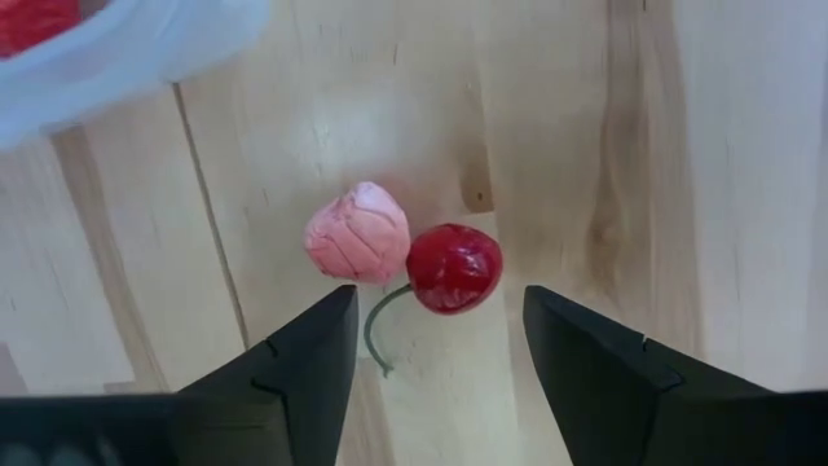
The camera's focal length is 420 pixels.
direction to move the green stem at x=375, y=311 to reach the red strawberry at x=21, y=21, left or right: left
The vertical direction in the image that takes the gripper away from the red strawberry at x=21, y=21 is down.
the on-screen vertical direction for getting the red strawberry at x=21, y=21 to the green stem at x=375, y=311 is down
